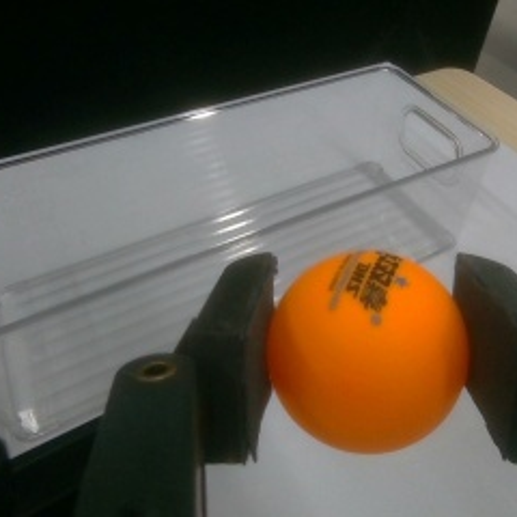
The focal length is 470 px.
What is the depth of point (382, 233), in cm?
23.7
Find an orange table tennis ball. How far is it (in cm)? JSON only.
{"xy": [365, 345], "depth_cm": 6.9}
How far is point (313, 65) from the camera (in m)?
1.353
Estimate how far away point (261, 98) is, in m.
0.255
